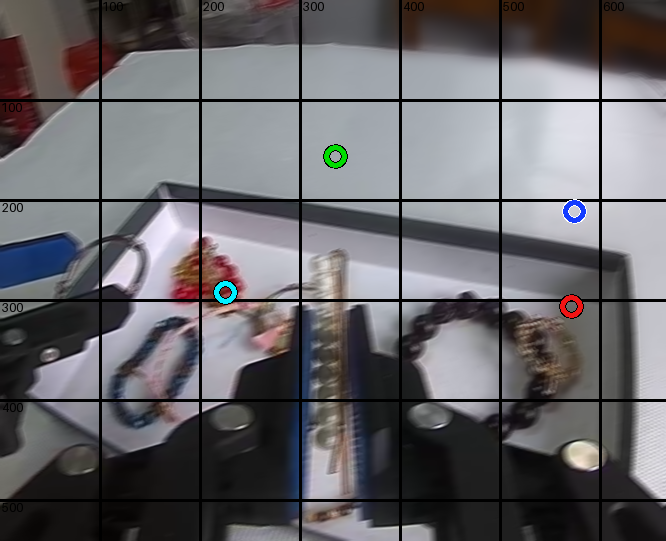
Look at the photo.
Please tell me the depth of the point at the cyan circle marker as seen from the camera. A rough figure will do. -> 29 cm
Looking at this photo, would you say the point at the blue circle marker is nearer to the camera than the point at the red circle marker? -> no
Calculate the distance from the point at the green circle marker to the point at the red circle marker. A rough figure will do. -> 22 cm
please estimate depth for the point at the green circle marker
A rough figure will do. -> 38 cm
